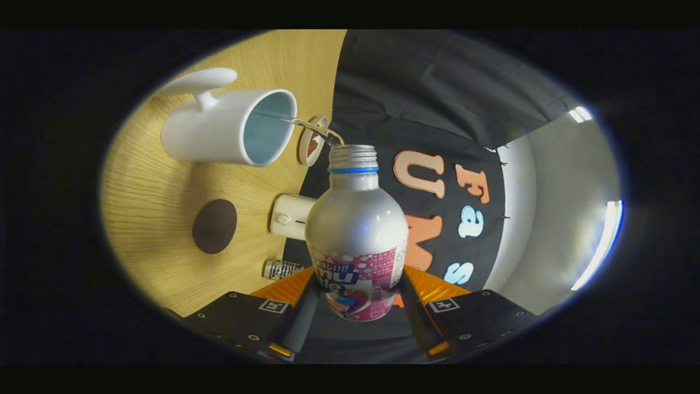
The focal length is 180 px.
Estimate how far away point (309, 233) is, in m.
0.103
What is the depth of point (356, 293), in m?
0.105
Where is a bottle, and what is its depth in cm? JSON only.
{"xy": [356, 231], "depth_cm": 9.2}
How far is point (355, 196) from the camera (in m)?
0.098
